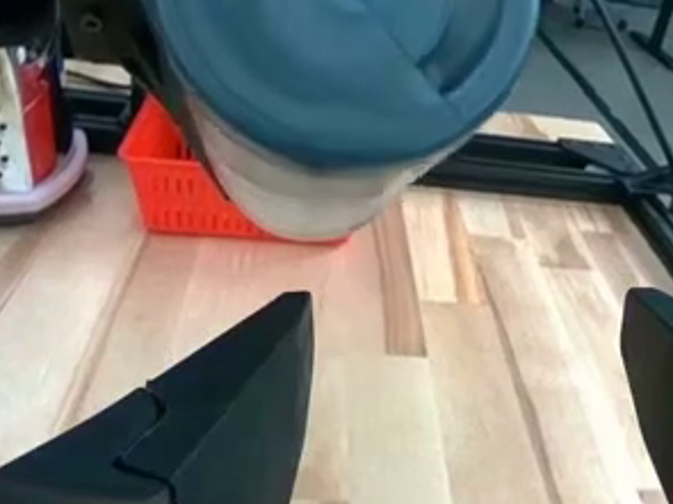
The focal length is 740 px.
farther from camera: the spot at (5, 343) or the spot at (646, 377)?
=> spot at (5, 343)
Find the distance between the spot at (505, 231) and the camera. I need it in centimeters. Digits only.
=> 53.1
Compared with the spot at (601, 60), is the spot at (423, 416) closer to the camera? (yes/no)
=> Yes.
closer to camera: the spot at (179, 411) or the spot at (436, 459)?
=> spot at (179, 411)
Distance between the spot at (646, 377) and the spot at (179, 411) please
I need it in centimeters. Digits only.
=> 6.2
